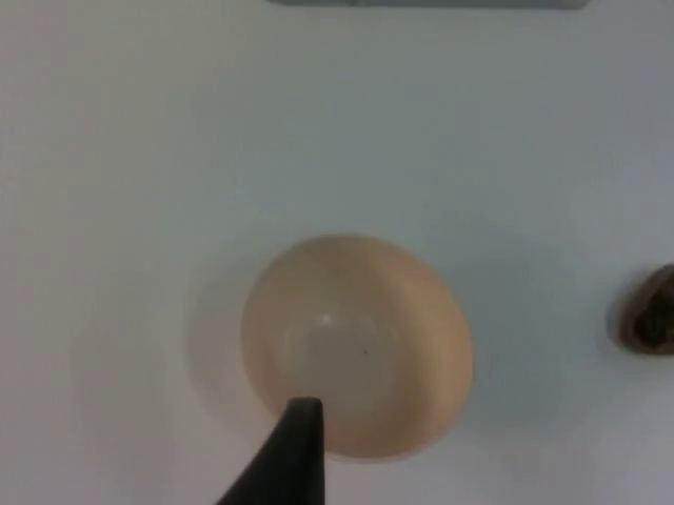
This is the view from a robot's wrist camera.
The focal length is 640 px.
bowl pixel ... 356,345
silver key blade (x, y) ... no silver key blade visible
